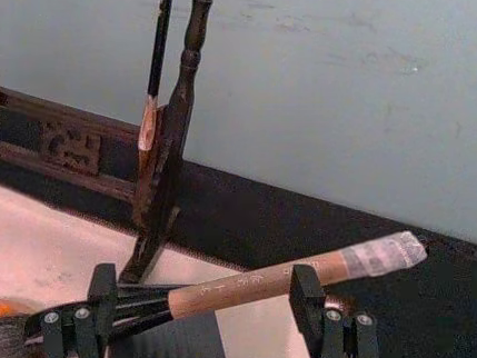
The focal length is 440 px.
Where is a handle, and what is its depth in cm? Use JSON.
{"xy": [393, 252], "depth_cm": 18.5}
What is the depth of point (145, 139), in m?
0.28
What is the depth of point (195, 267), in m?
0.34
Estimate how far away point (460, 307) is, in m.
0.34
